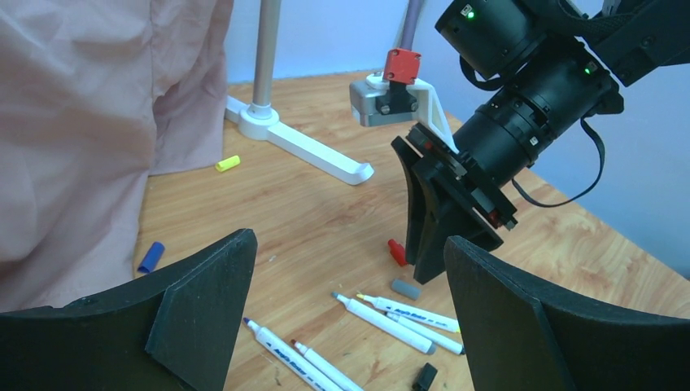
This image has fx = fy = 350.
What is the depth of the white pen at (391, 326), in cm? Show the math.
True size ≈ 11.0 cm
Endpoints: (332, 295), (434, 350)
Apparent size = sqrt((434 - 332)^2 + (350 - 295)^2) = 116 px
Depth = focal length * true size / apparent size = 350 * 11.0 / 116 = 33.2 cm
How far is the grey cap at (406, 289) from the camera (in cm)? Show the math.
True size ≈ 3.0 cm
Endpoints: (392, 283), (418, 295)
Apparent size = sqrt((418 - 392)^2 + (295 - 283)^2) = 29 px
Depth = focal length * true size / apparent size = 350 * 3.0 / 29 = 36.2 cm
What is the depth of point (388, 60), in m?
0.21
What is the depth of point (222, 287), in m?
0.11
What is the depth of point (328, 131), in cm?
57.6
